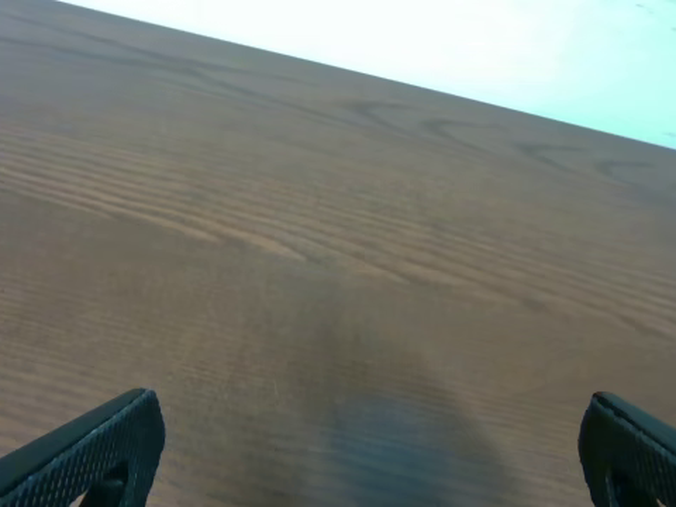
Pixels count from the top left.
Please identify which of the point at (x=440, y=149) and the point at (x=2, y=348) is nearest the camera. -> the point at (x=2, y=348)
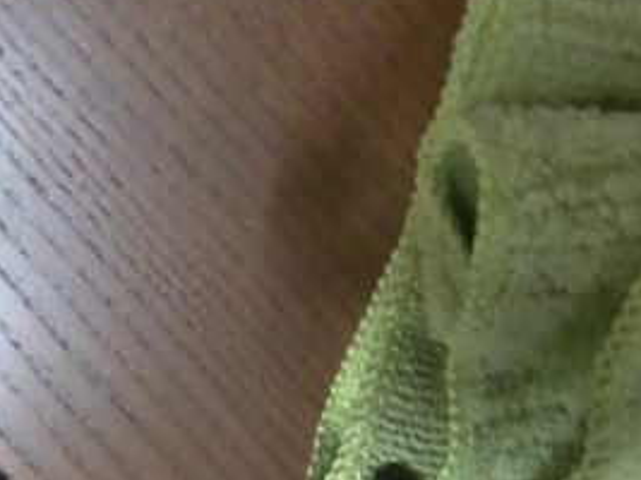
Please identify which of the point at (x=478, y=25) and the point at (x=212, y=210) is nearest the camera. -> the point at (x=478, y=25)
